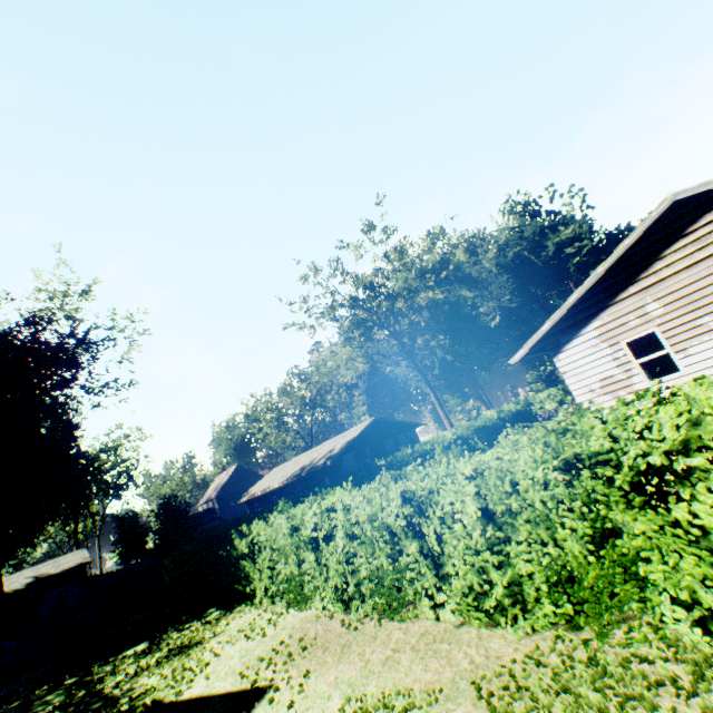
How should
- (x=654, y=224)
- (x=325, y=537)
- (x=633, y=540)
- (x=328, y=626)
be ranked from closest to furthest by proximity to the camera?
(x=633, y=540) → (x=328, y=626) → (x=325, y=537) → (x=654, y=224)

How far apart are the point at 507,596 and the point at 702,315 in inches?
412

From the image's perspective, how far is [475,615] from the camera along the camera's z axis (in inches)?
207

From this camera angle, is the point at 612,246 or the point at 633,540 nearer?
the point at 633,540

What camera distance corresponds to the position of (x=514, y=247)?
64938 mm

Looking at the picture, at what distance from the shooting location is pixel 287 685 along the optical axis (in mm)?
5832

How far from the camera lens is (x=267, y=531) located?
10.0 m

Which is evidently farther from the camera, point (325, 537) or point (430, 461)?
point (325, 537)

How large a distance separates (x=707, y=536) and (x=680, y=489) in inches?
20.1

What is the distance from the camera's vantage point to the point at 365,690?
493 centimetres

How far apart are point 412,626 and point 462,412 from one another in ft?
219

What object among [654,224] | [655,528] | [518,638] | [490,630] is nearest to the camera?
[655,528]

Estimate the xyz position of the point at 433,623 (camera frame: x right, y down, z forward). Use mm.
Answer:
(1284, 4426, 5914)

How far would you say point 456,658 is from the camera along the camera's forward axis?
4.82 m

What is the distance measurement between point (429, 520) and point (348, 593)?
331 centimetres

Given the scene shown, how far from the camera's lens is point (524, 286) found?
63812 mm

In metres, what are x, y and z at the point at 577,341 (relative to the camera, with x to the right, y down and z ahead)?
(7.81, -0.53, 12.59)

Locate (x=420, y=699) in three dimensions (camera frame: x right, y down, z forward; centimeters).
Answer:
(78, 418, 435)

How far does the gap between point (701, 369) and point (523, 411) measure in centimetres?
2576

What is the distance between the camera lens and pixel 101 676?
9.66m

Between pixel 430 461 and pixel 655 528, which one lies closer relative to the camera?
pixel 655 528

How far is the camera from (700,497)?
3.58m

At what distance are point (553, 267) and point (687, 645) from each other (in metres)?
73.0
